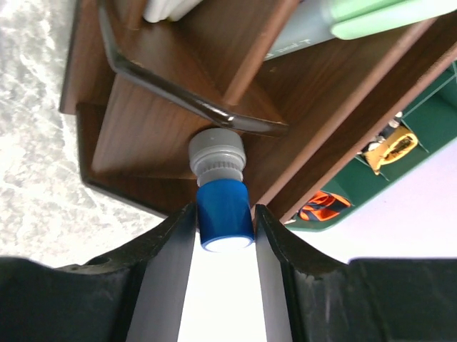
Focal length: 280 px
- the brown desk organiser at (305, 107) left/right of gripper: right
